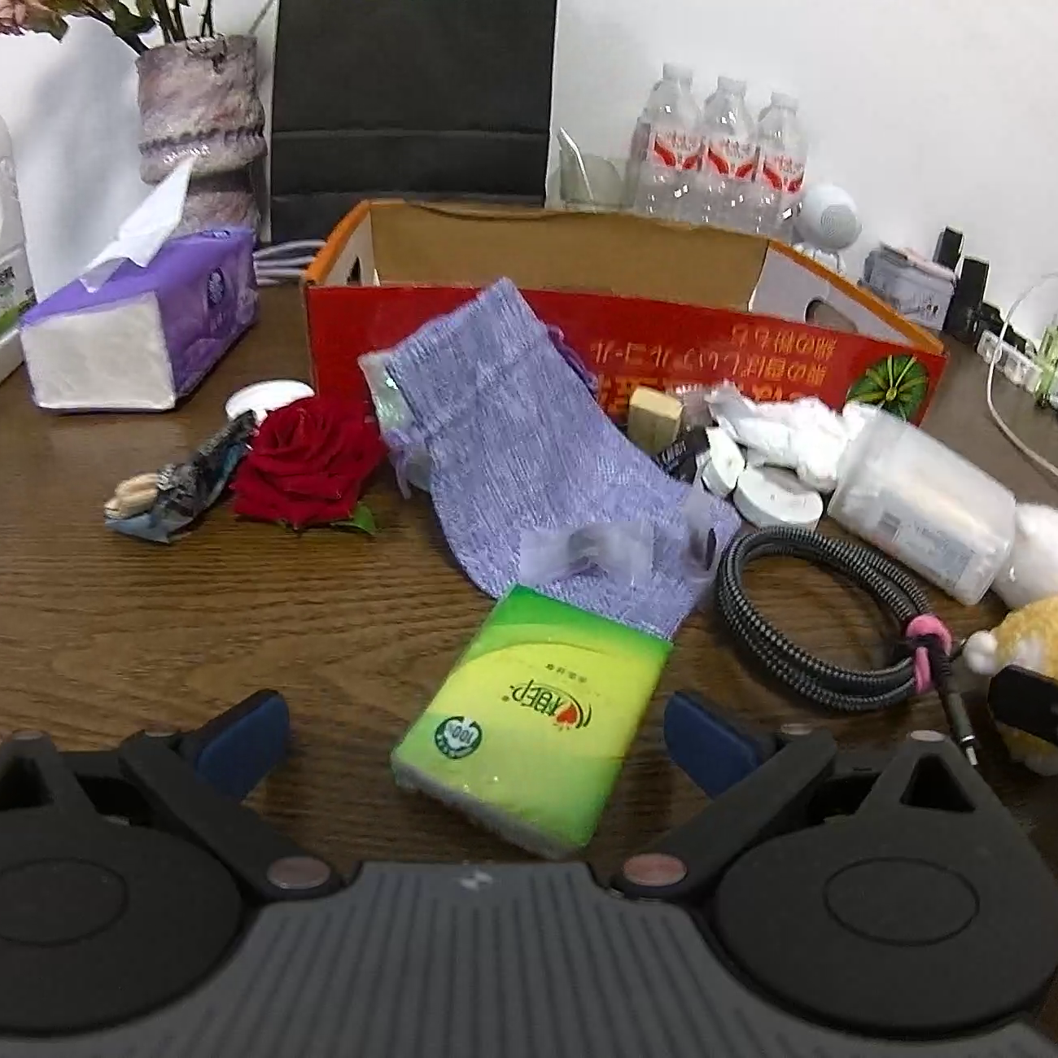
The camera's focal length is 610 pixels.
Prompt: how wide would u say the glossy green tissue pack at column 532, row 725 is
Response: 4.7 cm

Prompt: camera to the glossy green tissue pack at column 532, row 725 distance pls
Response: 13.6 cm

